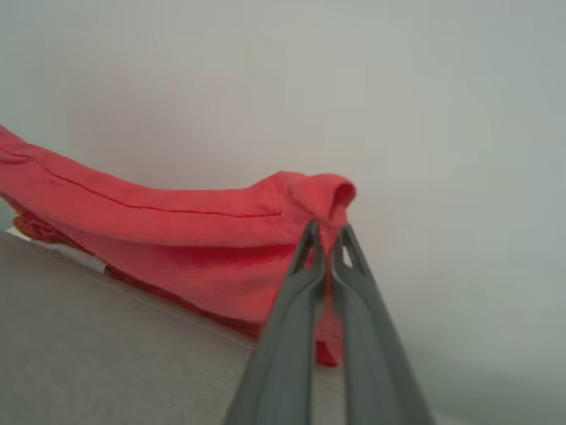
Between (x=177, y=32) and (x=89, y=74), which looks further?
(x=89, y=74)

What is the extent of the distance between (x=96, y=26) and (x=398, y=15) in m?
0.284

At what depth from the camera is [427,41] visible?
0.673 feet

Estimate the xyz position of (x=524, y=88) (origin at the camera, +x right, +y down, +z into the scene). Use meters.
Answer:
(0.170, -0.089, 0.194)

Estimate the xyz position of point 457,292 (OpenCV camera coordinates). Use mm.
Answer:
(182, 84, 299)

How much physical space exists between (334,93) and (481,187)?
147 mm

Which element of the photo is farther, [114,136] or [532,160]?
[114,136]

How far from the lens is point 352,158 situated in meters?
0.273

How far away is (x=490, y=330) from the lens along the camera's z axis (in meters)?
0.306

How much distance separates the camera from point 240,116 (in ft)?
0.977

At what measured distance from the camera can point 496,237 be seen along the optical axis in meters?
0.255

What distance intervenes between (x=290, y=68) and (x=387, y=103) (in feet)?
0.281

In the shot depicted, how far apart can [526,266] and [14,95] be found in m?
0.615

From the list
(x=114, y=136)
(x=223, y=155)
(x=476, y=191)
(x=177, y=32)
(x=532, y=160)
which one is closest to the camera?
(x=532, y=160)

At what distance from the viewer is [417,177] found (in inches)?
10.13

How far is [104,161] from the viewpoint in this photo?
40.2cm

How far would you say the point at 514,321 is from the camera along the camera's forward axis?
28.9 centimetres

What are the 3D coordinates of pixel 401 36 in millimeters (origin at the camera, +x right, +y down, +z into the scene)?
(85, -128, 211)

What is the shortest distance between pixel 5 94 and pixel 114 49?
0.699ft

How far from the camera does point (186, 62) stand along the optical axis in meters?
0.291

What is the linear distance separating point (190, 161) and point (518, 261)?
1.131 feet

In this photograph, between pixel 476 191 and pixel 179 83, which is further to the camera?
pixel 179 83

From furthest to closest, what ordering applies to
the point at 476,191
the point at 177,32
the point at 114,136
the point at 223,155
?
the point at 114,136, the point at 223,155, the point at 177,32, the point at 476,191
